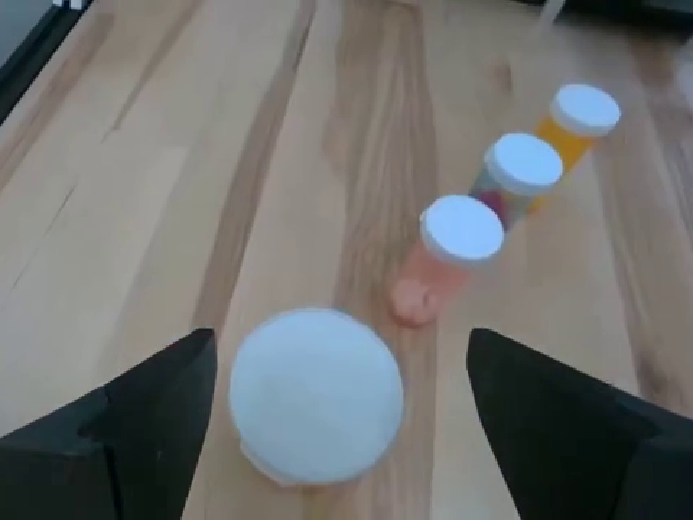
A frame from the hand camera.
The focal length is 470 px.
Query: To swap the places of the white cap at (582, 107) and the orange medicine bottle at (461, 240), which way in the image must the white cap at (582, 107) move, right or left?
Result: Left.
Query: Taking error as where the robot ended minus where it should be, in image x increasing rightward: if it should be at the white cap at (582, 107) but ended at the orange medicine bottle at (461, 240), is the error negative or positive?
Result: Negative.
